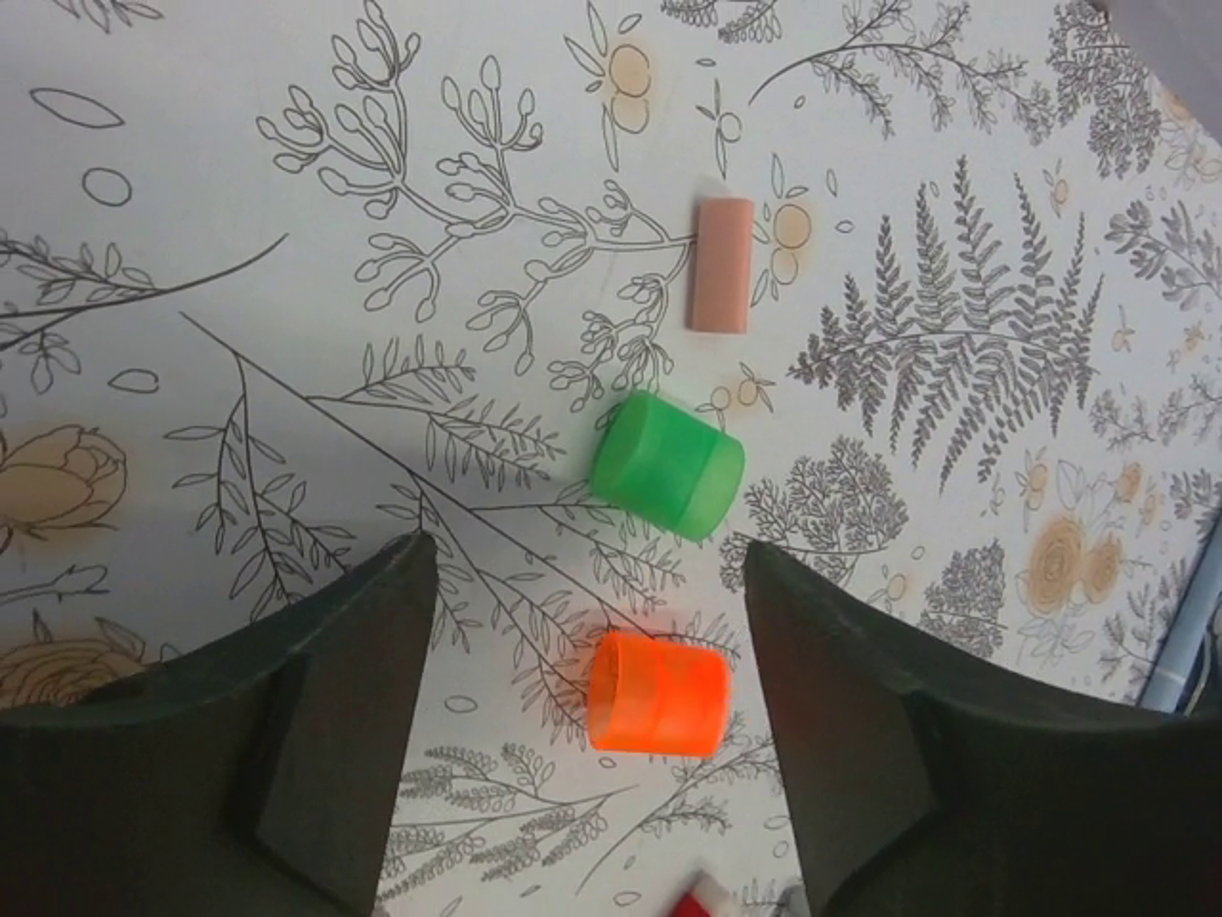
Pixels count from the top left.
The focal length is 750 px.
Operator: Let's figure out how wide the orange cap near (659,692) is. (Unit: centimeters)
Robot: Approx. 3.5 centimeters
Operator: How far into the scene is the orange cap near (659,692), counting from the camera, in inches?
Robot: Approx. 6.9 inches
